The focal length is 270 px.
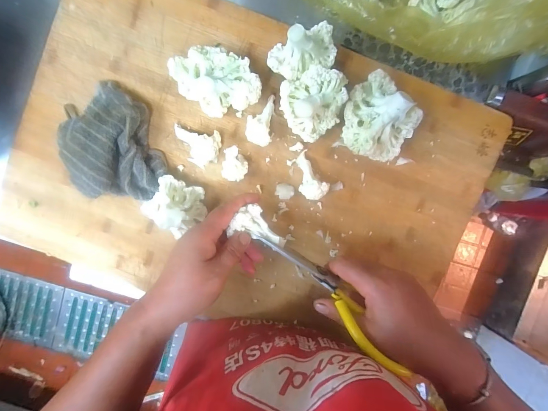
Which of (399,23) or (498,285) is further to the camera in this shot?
(498,285)

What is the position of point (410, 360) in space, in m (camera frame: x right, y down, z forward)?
(0.125, 0.142, 0.249)

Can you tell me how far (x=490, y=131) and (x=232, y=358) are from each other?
1.344ft

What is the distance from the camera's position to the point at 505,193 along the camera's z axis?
69.9 centimetres

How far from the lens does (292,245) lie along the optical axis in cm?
36.4

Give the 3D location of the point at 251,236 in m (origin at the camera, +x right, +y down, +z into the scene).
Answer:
(-0.025, 0.034, 0.298)

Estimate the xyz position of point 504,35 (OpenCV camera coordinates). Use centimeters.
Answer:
(23.4, -17.2, 27.7)

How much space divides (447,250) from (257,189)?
264 millimetres

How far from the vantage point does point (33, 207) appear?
1.196 ft

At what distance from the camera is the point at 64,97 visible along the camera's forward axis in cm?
35.7

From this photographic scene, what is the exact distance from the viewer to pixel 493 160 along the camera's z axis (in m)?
0.351

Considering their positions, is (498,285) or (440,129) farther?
(498,285)

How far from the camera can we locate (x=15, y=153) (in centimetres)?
36.1

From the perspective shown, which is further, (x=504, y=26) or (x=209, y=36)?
(x=209, y=36)

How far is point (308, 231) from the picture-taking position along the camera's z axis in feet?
1.197

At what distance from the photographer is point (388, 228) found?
1.194 ft

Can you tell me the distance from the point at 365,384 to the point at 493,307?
4.366 ft

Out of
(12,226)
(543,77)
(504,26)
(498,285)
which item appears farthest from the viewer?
(498,285)

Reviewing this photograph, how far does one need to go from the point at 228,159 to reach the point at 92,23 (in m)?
0.254

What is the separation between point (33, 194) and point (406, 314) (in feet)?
1.551

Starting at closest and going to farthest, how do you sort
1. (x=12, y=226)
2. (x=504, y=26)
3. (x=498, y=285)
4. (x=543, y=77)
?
(x=504, y=26) → (x=543, y=77) → (x=12, y=226) → (x=498, y=285)

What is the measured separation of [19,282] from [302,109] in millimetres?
1496

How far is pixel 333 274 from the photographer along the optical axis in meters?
0.302
